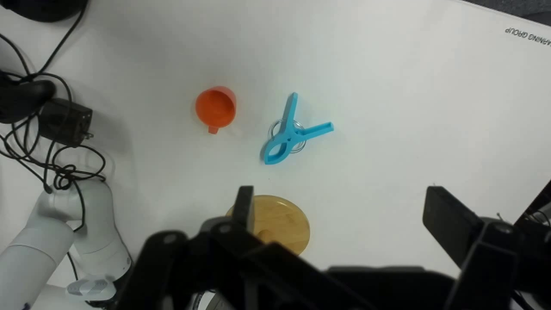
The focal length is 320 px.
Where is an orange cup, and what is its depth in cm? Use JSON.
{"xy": [215, 102], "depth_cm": 44.9}
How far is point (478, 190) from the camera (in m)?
0.524
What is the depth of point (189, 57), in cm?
45.3
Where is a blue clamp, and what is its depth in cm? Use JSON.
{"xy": [291, 136], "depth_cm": 48.1}
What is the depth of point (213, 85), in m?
0.471
